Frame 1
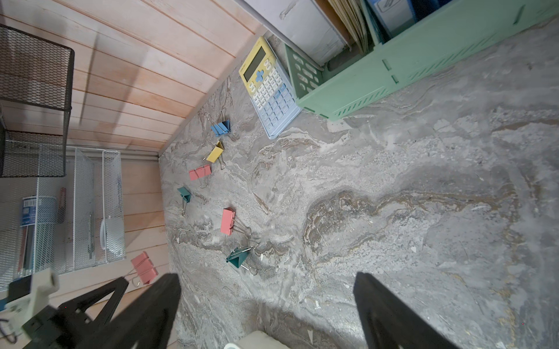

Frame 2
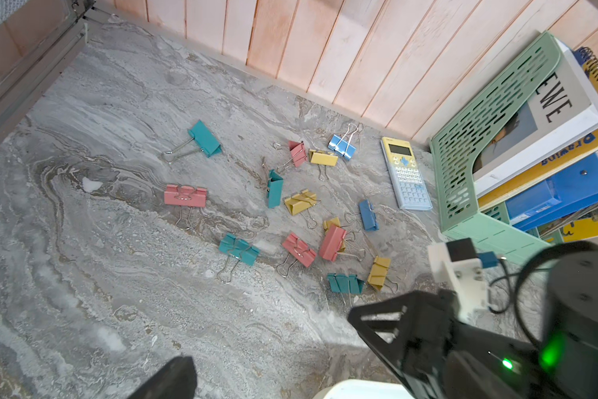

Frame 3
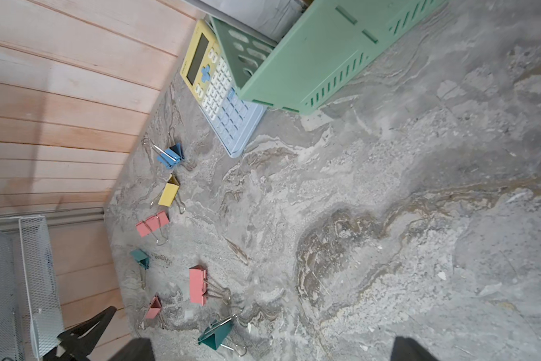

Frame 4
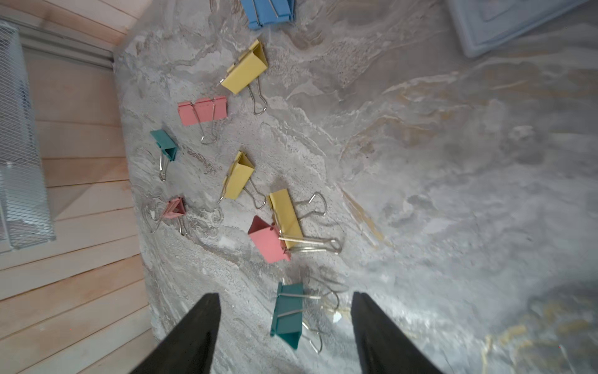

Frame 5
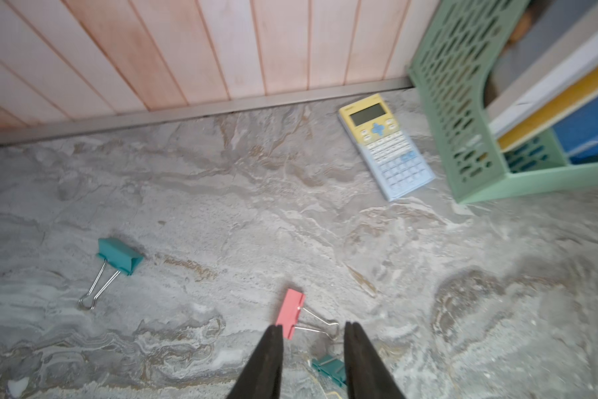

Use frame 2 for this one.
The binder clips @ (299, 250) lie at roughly 405 millimetres from the camera.
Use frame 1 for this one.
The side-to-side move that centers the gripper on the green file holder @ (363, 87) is 97 millimetres to the right.
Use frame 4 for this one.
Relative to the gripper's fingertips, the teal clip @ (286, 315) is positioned 1 millimetre to the left, 83 millimetres down and 49 millimetres forward.
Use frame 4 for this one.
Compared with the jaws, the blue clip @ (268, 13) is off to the left.
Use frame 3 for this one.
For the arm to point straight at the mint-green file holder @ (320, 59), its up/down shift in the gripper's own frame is 87 millimetres up.
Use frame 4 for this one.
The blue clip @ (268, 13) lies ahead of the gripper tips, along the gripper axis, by 164 millimetres.
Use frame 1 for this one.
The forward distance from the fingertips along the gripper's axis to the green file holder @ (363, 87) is 155 millimetres.
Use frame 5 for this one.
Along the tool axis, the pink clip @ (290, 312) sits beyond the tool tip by 124 millimetres.
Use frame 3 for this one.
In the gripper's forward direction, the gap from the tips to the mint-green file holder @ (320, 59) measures 150 millimetres.
